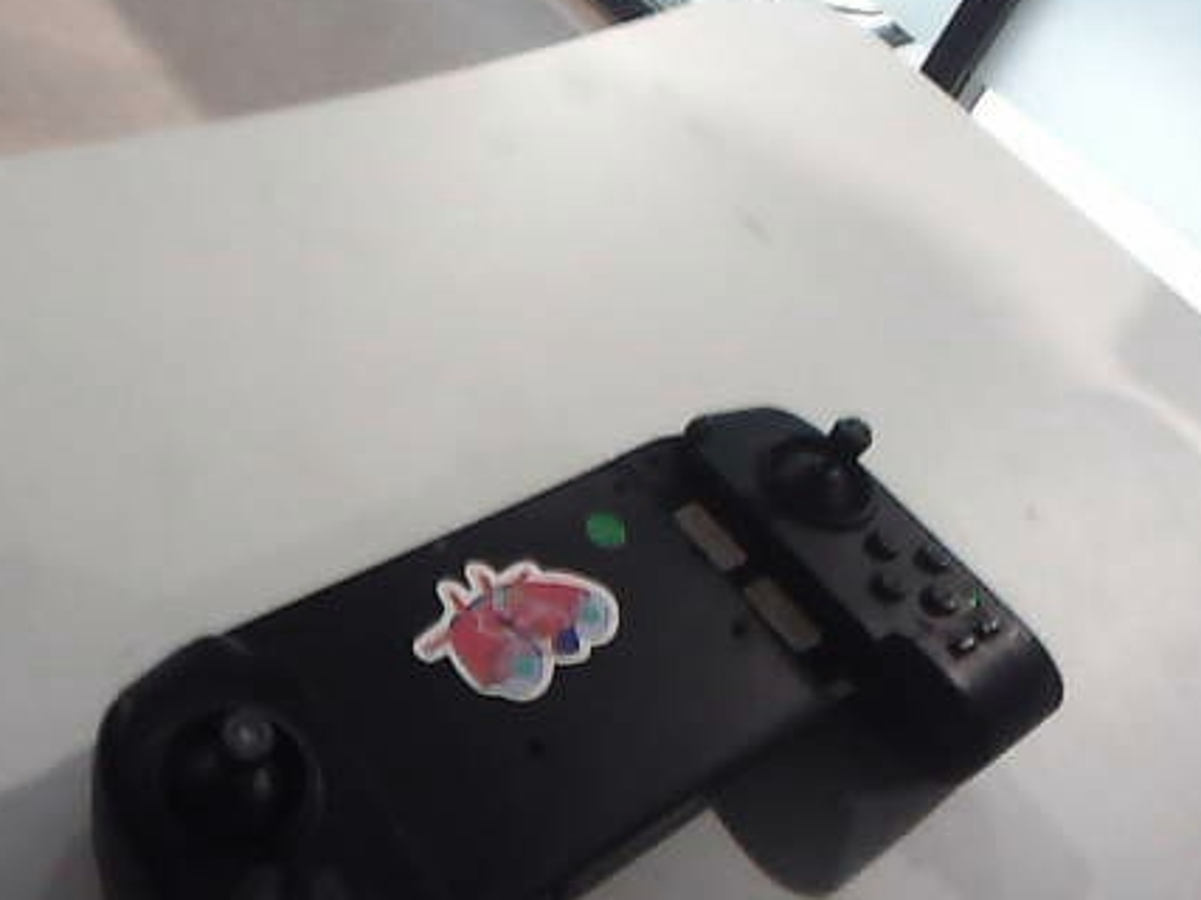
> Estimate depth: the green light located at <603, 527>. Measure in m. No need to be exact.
around 0.32 m
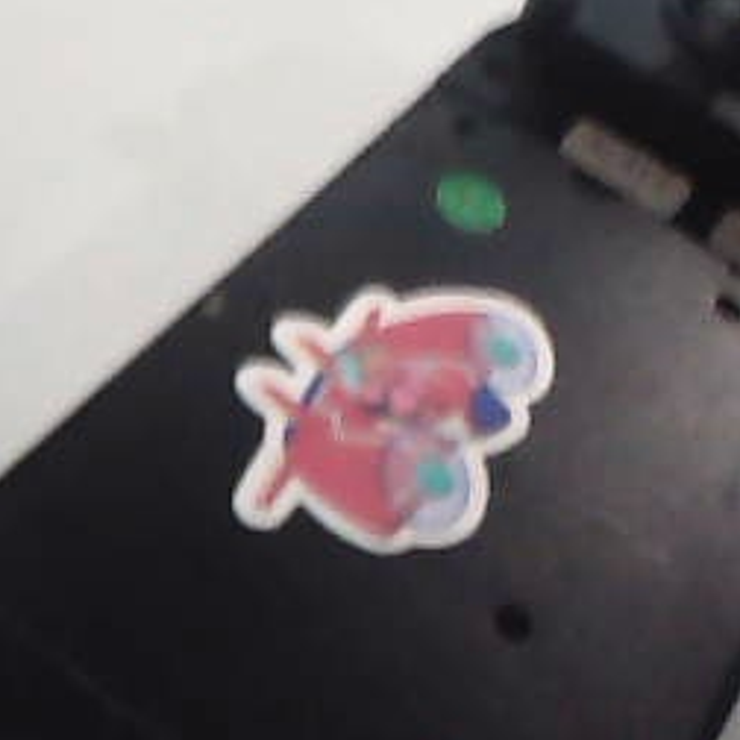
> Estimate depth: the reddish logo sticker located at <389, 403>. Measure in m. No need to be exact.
around 0.17 m
